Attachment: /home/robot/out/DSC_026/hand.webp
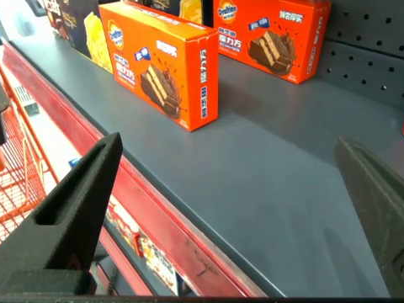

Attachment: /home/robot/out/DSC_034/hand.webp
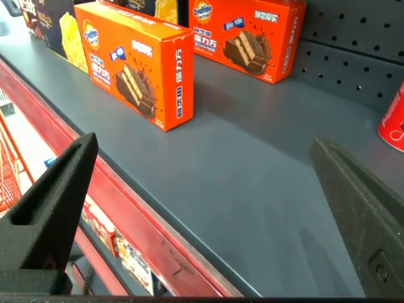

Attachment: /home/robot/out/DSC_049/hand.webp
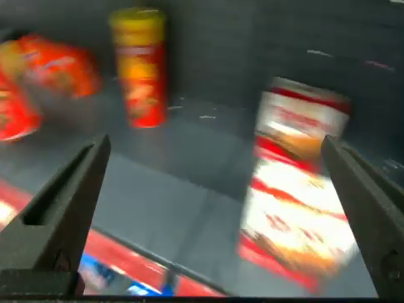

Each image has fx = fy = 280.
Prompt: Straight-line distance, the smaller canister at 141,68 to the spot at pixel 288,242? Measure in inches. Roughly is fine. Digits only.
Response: 14

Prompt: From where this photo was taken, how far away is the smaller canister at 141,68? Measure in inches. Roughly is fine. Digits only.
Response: 19

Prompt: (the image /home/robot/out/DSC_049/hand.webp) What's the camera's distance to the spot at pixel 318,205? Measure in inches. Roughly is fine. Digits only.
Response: 12

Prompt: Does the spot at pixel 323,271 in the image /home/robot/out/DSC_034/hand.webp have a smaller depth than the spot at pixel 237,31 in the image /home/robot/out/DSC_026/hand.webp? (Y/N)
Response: Y.

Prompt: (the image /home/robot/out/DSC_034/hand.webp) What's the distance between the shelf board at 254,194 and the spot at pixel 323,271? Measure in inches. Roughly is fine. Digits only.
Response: 3

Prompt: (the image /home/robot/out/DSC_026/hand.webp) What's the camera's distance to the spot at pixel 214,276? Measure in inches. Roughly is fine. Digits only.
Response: 9

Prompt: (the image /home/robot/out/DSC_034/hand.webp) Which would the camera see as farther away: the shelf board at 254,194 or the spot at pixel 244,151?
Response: spot at pixel 244,151

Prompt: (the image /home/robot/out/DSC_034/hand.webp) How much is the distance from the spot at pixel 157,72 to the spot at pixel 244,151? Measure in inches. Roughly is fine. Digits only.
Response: 5

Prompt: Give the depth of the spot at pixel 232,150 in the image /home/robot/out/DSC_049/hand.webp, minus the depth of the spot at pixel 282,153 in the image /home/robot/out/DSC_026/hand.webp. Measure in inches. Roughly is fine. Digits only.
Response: 8

